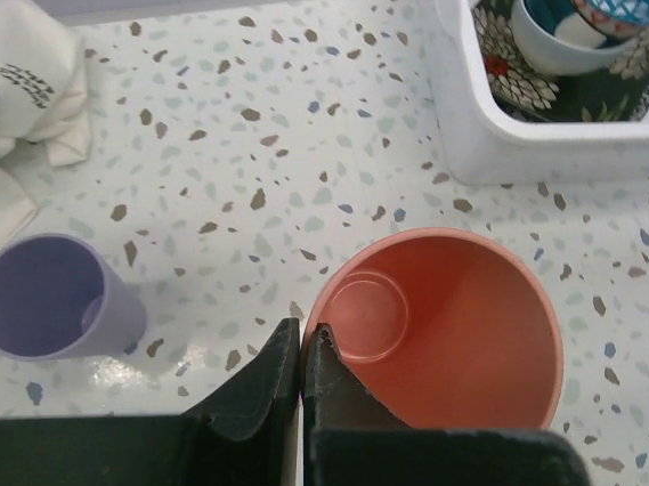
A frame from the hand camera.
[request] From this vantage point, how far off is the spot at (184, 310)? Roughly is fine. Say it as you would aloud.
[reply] Seventeen inches.
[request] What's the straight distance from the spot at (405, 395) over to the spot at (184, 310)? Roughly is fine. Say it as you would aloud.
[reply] Eleven inches.
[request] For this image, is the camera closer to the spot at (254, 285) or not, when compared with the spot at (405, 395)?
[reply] Nope.
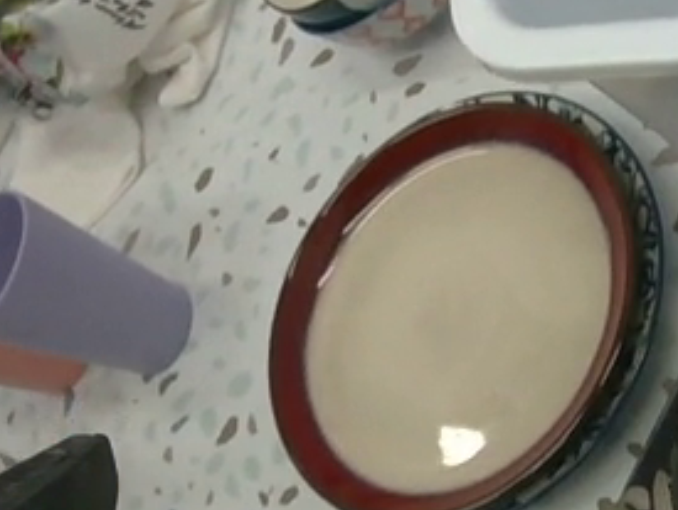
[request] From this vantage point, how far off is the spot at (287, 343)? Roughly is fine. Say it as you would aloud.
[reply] Twenty inches.
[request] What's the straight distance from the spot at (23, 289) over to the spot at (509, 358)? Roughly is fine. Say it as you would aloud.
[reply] Ten inches.
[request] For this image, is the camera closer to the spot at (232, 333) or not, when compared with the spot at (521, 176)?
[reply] Nope.
